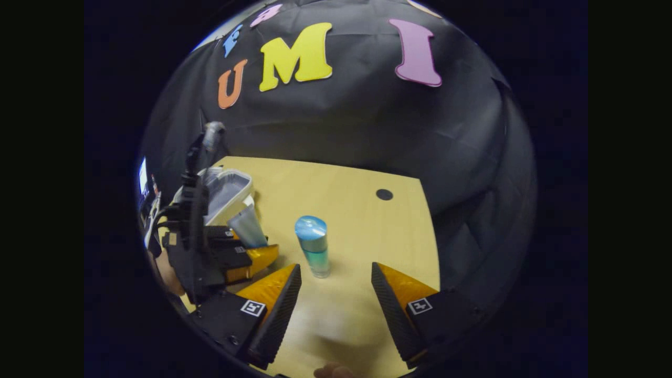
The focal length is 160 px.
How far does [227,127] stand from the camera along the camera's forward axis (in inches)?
23.72

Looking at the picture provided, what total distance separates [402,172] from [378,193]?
154 millimetres

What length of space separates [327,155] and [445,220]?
1.985 ft

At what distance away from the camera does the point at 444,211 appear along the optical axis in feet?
1.833

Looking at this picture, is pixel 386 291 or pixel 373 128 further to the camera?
pixel 373 128

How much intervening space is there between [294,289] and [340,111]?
537 mm

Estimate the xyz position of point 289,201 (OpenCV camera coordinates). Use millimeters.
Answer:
(-136, 1, 443)

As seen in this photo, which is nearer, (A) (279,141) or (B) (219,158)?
(A) (279,141)

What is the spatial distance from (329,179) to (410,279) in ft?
1.508

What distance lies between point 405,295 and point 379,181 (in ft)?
1.555

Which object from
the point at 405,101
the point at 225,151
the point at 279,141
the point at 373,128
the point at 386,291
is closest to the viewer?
the point at 386,291

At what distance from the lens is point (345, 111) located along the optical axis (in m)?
0.436

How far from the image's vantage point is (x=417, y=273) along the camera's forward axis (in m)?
0.265

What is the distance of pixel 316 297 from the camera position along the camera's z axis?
236 millimetres

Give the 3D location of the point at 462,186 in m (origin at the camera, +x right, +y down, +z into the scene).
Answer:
(0.483, -0.067, 0.450)

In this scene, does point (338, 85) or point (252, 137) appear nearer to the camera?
point (338, 85)

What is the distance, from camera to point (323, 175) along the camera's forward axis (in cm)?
54.6

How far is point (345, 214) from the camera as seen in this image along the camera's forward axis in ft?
1.327

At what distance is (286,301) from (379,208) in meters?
0.376

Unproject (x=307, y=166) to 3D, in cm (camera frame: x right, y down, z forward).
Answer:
(-11.3, -15.7, 60.2)

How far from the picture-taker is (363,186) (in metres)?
0.502

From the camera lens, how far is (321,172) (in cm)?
56.0

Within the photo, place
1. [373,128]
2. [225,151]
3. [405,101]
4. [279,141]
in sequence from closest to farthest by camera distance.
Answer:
[405,101] → [373,128] → [279,141] → [225,151]
